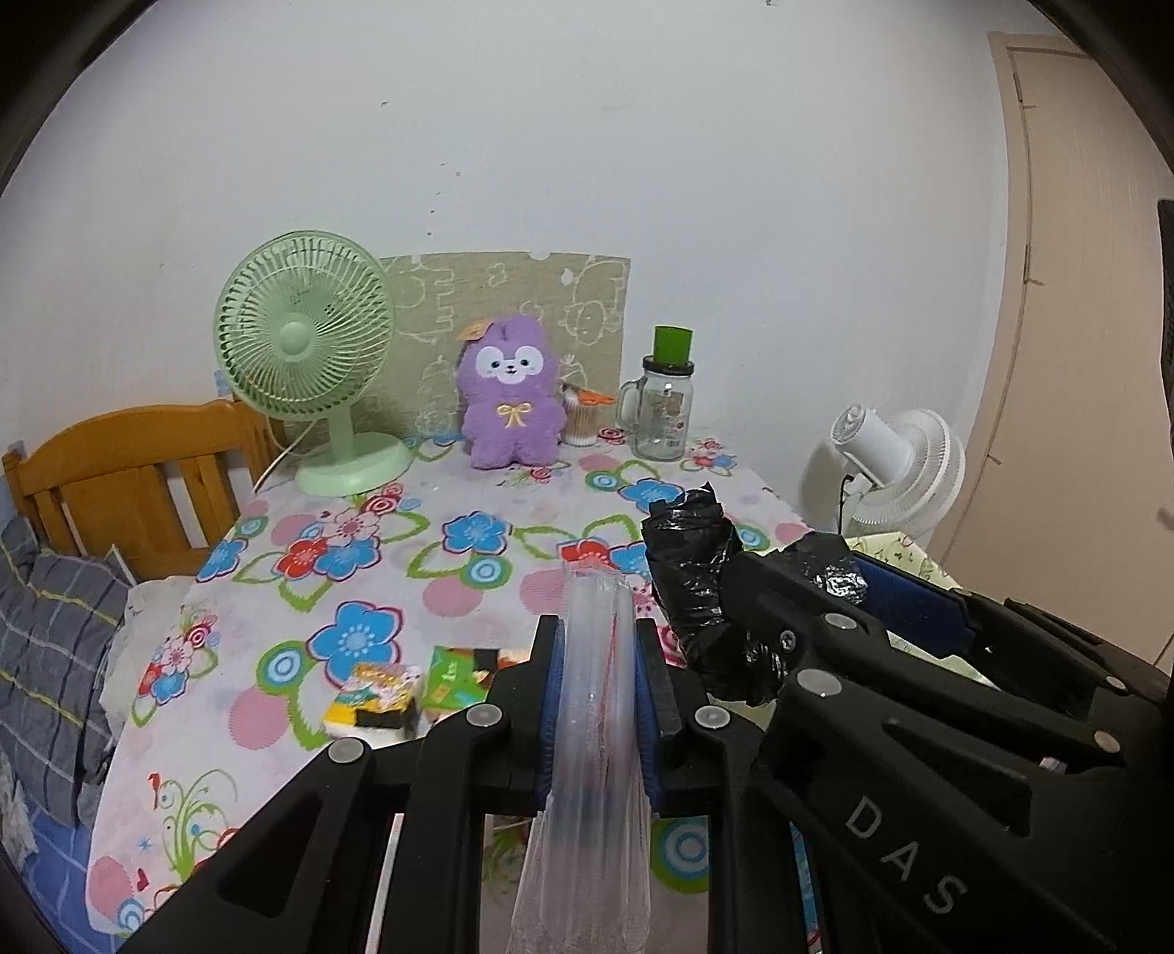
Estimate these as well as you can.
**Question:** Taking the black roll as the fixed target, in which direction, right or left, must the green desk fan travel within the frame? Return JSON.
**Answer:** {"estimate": "right"}

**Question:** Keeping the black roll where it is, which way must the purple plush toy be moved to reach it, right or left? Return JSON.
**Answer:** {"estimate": "right"}

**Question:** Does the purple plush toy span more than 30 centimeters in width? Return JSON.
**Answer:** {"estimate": false}

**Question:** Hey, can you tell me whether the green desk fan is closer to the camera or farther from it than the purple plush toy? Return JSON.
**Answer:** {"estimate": "closer"}

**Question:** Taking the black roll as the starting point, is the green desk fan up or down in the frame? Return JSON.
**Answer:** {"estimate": "up"}

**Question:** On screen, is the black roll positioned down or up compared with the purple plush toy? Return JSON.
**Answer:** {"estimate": "down"}

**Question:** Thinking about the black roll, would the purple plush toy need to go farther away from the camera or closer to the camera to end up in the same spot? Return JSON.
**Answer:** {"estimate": "closer"}

